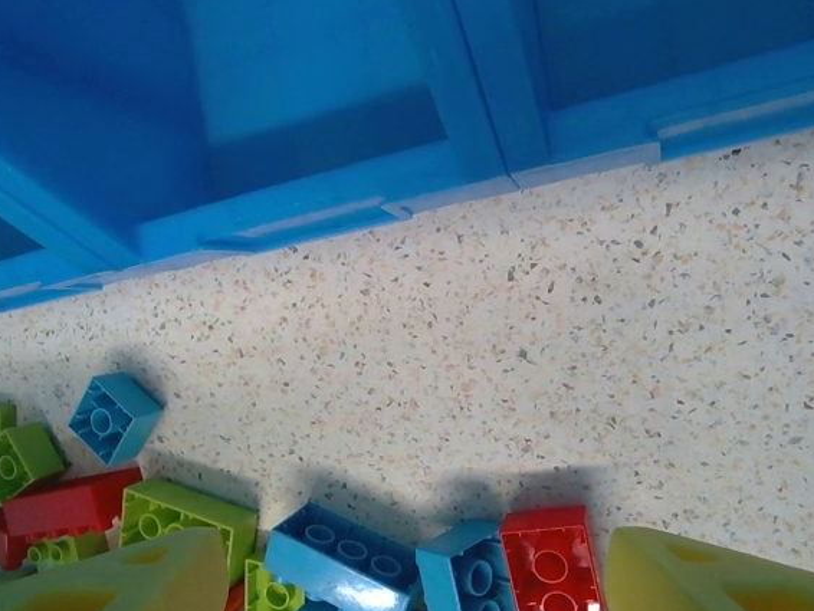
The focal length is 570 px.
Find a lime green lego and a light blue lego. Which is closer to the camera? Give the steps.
Lime green lego: pixel (160, 506), depth: about 27.5 cm
Light blue lego: pixel (348, 567), depth: about 22.4 cm
Comparison: 22.4 < 27.5
Answer: light blue lego
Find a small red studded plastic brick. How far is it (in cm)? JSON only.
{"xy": [545, 541], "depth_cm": 20.8}
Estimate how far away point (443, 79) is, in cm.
13.7
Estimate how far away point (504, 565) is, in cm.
22.3
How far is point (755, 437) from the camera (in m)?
0.199
